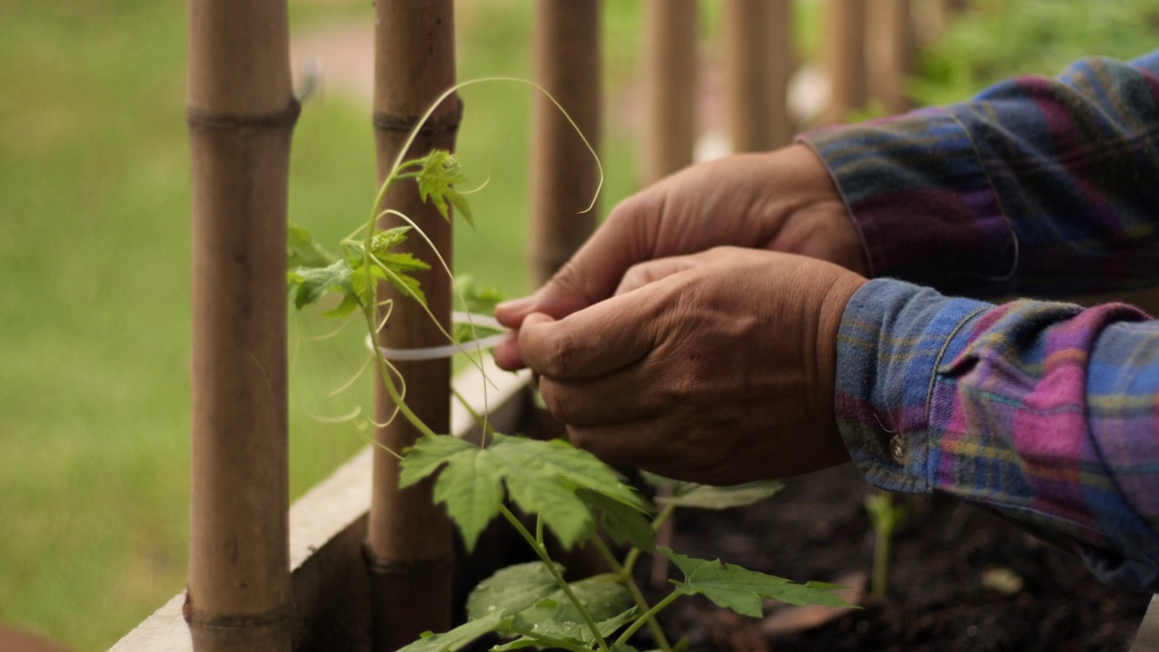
1. How far off is the white plant tie near (450, 347) from the serrated leaf near (522, 481)? Give it in millimeters. Roughly is fine.
Approx. 188 millimetres.
2. Would the white plant tie near (450, 347) be more than 500 millimetres from the camera in this shot?
Yes.
3. Find the depth of the spot at pixel (825, 232). Give it in millimeters. Roughly is fine.
Approx. 1011 millimetres.
4. Compute the depth of the serrated leaf near (522, 481) in camera coordinates. Give it in millimeters. Roughly is fine.
Approx. 716 millimetres.
5. What is the depth value of the spot at pixel (757, 269)? Give it in millimeters. Roughly is fine.
Approx. 865 millimetres.
6. What's the distance from my viewpoint to the spot at pixel (635, 441)? Give it in millimeters. Roughly is fine.
Approx. 875 millimetres.
7. depth of the spot at pixel (717, 430)
Give it in millimeters. Roughly is fine.
Approx. 861 millimetres.
